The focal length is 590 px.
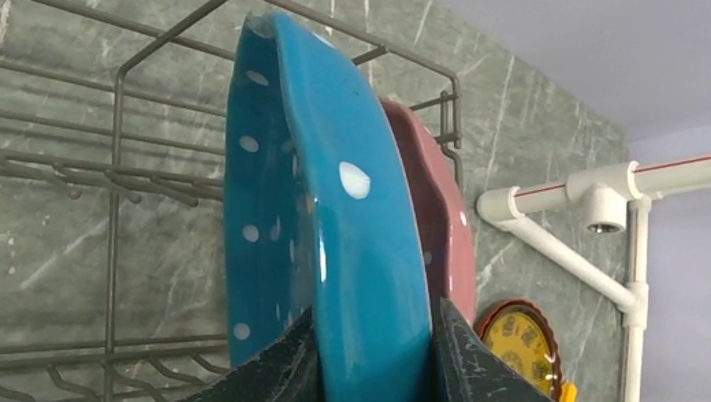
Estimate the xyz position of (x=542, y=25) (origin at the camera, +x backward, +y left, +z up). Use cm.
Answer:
(-65.6, -21.1, 19.7)

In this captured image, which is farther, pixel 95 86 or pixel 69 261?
pixel 95 86

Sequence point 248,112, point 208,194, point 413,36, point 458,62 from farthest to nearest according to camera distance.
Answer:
point 458,62 > point 413,36 > point 208,194 > point 248,112

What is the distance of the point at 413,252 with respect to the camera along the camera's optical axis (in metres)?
0.12

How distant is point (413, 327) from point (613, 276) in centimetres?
79.8

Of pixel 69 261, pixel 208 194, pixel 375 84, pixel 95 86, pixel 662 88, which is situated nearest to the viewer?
pixel 69 261

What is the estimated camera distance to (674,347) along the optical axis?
2.650ft

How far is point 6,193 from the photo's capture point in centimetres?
34.2

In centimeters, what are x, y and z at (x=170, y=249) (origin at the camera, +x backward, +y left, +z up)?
(-39.7, 11.9, -3.2)

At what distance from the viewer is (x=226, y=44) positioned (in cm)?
44.9

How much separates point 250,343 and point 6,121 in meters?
0.21

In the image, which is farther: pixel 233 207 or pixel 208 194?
pixel 208 194

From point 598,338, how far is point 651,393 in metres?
0.15

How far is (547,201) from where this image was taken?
21.83 inches

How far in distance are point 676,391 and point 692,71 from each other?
0.45 m

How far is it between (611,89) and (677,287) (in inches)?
12.27

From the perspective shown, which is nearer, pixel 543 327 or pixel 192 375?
pixel 192 375

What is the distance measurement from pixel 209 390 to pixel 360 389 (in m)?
0.03

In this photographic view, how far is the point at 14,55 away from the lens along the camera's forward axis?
0.36 m

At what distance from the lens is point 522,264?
0.67 meters

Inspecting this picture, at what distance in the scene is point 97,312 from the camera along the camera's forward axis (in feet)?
1.19

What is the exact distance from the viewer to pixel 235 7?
45.9 cm

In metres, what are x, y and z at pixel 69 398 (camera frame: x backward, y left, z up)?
(-0.345, 0.162, -0.113)
